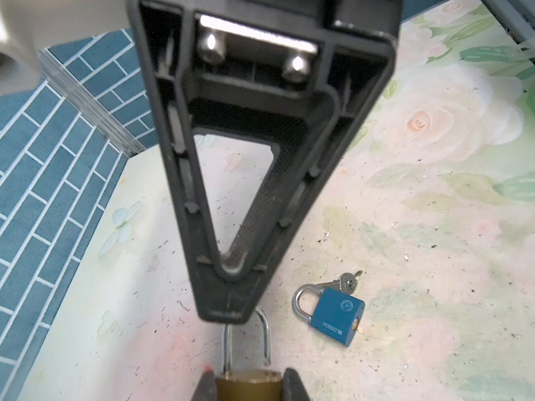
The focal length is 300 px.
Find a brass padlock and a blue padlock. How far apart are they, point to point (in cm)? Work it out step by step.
Brass padlock: at (248, 390), depth ≈ 8.7 cm
Blue padlock: at (337, 313), depth ≈ 25.7 cm
Gap in the image plane ≈ 8.5 cm
Depth gap = 25.7 - 8.7 = 17.0 cm
Distance = √(gap in the image plane² + depth gap²) = √(8.5² + 17.0²) = 19.0 cm
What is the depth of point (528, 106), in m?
0.283
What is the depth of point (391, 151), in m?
0.338
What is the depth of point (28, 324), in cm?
51.5
